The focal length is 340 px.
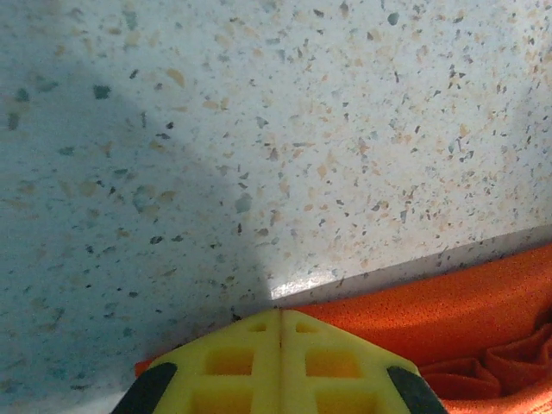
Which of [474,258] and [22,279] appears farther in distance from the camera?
[474,258]

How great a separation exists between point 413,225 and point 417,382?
2.43 inches

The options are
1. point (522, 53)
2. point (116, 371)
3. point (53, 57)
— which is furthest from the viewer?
point (522, 53)

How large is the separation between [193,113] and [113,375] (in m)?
0.066

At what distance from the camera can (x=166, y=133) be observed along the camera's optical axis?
7.3 cm

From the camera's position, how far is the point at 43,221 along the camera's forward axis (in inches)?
2.65

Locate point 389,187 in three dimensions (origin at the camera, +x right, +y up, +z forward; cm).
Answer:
(3.5, 0.6, 10.2)

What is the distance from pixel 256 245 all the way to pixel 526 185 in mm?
113

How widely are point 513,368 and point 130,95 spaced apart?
0.141 meters

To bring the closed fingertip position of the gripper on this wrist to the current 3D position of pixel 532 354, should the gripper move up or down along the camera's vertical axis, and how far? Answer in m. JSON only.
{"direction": "down", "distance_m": 0.020}

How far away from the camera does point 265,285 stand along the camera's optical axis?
0.093 metres

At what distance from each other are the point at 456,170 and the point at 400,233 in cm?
2.9

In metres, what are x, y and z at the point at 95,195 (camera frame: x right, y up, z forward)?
(-0.038, 0.002, 0.070)

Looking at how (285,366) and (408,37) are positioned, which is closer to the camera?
(285,366)

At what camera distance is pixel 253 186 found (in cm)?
8.4

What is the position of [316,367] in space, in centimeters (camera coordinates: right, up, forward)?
(0.9, -3.5, 7.1)

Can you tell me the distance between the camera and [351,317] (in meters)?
0.099

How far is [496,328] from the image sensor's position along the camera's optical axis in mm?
117

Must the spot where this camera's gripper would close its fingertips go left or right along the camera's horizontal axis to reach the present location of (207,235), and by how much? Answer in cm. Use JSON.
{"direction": "left", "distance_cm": 1.8}

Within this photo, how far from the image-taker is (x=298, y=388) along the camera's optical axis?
5.6cm

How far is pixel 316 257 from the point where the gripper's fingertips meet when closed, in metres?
0.023

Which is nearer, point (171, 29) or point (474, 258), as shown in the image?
point (171, 29)

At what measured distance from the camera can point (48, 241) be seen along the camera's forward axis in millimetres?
69

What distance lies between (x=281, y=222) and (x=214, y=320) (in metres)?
0.032

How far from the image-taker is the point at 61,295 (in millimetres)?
72

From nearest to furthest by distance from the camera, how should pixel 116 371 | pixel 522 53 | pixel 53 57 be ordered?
pixel 53 57 < pixel 116 371 < pixel 522 53

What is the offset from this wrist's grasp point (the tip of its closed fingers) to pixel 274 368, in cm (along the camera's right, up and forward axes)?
(-0.2, 0.4, -3.1)
